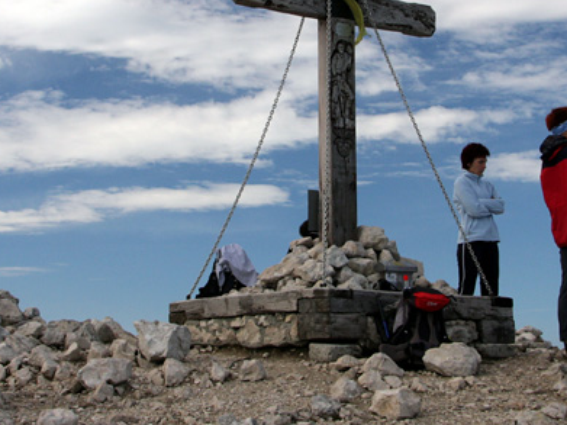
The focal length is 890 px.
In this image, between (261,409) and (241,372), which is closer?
(261,409)

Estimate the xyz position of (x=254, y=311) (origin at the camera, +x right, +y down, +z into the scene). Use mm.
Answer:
(-279, 930, 8430)

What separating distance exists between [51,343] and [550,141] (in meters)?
4.94

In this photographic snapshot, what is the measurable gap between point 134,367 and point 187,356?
53 centimetres

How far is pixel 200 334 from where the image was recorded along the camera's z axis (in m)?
8.85

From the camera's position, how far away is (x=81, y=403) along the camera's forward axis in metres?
6.36

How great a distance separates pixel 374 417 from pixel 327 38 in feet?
15.2

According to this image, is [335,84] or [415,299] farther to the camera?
[335,84]

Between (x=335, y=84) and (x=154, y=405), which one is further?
(x=335, y=84)

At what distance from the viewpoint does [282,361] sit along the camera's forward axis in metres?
8.04

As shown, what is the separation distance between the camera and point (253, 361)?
7.42 metres

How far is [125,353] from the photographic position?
7375 mm

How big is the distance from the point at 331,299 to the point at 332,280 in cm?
54

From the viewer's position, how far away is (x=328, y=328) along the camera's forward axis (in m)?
7.96

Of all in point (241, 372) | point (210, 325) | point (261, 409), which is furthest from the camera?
point (210, 325)

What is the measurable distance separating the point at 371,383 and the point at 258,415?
1.29 metres

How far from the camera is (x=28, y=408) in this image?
6223 mm

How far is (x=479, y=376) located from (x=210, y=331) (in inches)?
104

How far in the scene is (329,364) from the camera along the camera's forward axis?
7767mm

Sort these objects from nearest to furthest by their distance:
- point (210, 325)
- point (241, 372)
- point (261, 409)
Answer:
point (261, 409), point (241, 372), point (210, 325)

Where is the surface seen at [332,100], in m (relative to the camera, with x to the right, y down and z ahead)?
(0.52, -1.20, 9.55)

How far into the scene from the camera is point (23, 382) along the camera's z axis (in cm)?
659

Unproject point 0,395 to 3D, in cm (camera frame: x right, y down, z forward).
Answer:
(-200, 129, 622)
